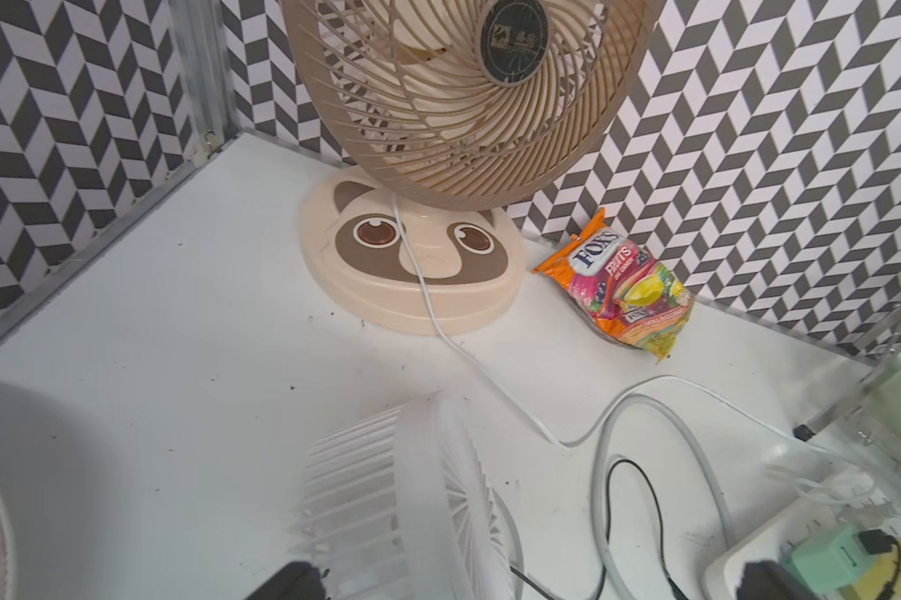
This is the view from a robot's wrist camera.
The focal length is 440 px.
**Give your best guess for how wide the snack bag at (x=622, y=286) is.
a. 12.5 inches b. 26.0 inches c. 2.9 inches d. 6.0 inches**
d

